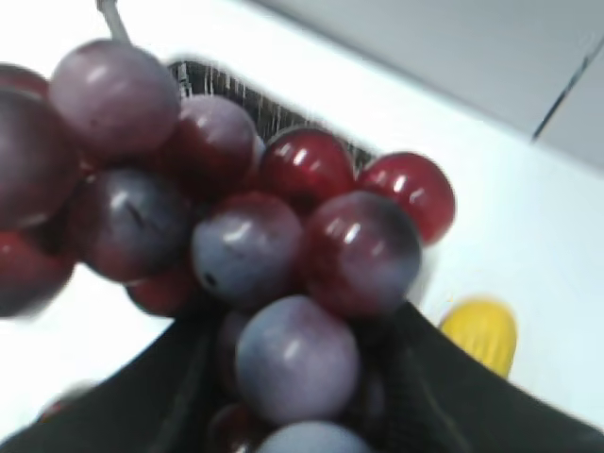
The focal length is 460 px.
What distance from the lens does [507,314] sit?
415mm

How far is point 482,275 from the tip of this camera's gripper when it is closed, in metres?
0.374

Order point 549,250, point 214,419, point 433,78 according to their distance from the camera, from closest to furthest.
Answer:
point 214,419
point 549,250
point 433,78

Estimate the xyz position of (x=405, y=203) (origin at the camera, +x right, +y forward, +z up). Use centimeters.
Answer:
(2.3, 10.6, 0.1)

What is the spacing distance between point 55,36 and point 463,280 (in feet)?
2.155

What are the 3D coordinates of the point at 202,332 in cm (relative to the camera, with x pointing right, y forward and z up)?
(-1.9, 8.7, -2.3)

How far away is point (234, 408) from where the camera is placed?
0.093 m

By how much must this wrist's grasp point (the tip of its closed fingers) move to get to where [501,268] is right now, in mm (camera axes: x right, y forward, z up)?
(192, 329, -32)

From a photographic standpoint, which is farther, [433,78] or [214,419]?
[433,78]

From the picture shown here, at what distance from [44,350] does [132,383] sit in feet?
1.539

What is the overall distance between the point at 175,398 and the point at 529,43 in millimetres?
588

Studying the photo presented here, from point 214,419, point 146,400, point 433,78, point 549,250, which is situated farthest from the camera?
point 433,78

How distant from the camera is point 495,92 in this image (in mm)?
563

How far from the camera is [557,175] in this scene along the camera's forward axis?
0.486m

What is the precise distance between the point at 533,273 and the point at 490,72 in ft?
0.836

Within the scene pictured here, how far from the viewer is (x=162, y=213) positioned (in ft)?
0.280

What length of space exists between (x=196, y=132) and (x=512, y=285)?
1.376 feet

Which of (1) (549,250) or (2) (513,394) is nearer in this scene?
(2) (513,394)

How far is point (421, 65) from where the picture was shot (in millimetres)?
591

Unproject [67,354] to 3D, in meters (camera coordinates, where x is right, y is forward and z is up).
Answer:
(-0.233, 0.460, -0.143)

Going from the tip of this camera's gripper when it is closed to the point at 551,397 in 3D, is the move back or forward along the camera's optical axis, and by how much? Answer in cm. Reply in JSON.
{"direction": "forward", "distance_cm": 27.7}

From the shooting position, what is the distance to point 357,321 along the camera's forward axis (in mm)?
88

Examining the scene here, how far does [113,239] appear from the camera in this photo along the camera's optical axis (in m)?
0.082

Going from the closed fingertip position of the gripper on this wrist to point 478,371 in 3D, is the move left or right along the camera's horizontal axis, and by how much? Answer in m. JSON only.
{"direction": "right", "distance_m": 0.029}

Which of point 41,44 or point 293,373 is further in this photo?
point 41,44

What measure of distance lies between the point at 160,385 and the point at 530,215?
1.546 ft

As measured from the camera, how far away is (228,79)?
0.599 metres
